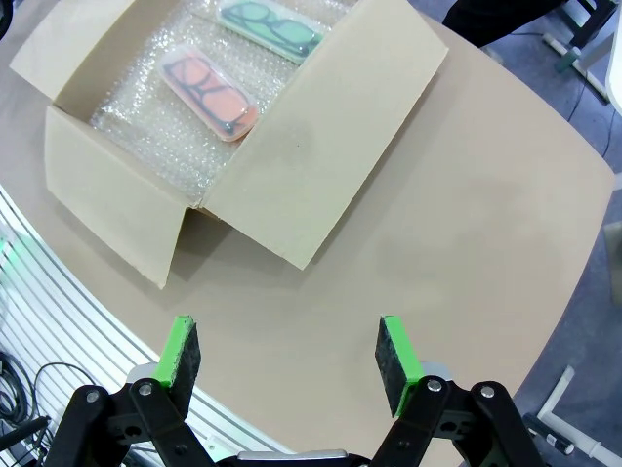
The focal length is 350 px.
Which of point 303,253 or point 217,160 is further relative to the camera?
point 217,160

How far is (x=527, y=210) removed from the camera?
406 millimetres

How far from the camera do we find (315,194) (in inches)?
14.42

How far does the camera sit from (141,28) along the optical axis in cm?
39.7

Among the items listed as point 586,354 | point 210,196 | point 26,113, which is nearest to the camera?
point 210,196

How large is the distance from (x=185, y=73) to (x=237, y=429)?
22.22 inches

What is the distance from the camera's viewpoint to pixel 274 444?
529 millimetres

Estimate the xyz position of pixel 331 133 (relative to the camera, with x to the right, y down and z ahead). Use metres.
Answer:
(0.021, -0.104, 0.358)

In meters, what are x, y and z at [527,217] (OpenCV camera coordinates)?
(0.285, -0.022, 0.405)

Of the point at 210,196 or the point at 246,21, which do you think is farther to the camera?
the point at 246,21

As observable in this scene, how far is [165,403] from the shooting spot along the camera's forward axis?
92 millimetres

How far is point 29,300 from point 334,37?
0.724 metres

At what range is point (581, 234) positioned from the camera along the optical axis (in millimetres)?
401

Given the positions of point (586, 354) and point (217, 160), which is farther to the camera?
point (586, 354)

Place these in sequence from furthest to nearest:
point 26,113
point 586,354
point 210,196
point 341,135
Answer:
point 586,354
point 26,113
point 341,135
point 210,196

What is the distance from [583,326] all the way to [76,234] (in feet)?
5.851

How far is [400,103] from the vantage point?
0.382 metres

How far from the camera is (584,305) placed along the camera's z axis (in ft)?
3.984

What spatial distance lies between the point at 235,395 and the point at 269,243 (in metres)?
0.198

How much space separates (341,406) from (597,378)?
63.58 inches

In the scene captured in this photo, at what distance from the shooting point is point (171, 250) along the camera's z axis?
337mm

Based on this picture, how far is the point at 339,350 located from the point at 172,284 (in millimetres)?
217

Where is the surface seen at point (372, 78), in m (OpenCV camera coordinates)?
(0.068, -0.172, 0.363)
